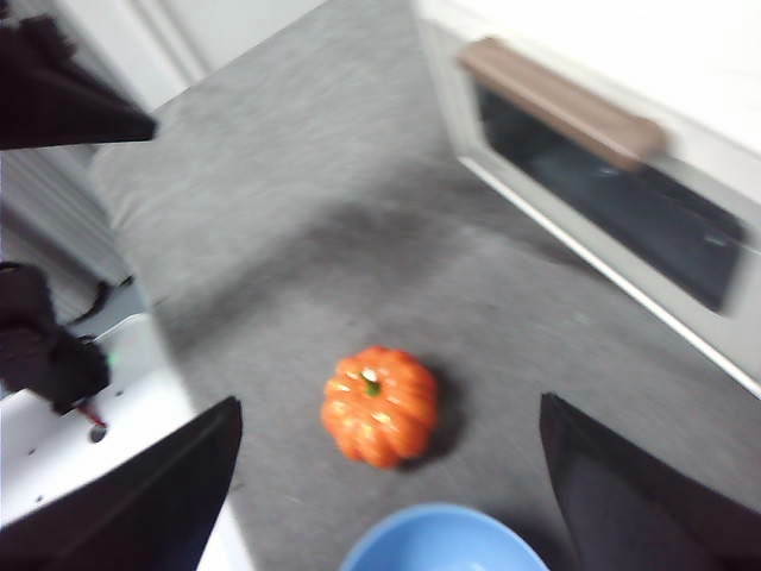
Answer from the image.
Would the steamer have to move leftward in the image to sit directly above or below the pumpkin?
yes

Treating the image as a 2D array with row 0 at the bottom, is the pumpkin in a lower-numbered row than the steamer?
yes

Is it accurate to tell a viewer of this photo that the pumpkin sits on the right side of the steamer?
no

